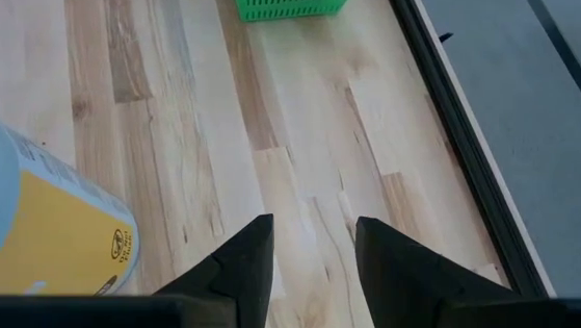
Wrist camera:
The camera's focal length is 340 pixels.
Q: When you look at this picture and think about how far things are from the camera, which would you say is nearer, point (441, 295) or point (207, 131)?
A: Of point (207, 131) and point (441, 295), the one nearer the lens is point (441, 295).
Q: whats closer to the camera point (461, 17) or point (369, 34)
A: Between point (369, 34) and point (461, 17), the nearer to the camera turns out to be point (369, 34).
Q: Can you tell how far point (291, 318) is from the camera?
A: Point (291, 318) has a depth from the camera of 31.2 cm.
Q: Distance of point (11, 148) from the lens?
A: The camera sees point (11, 148) at a depth of 14.5 cm.
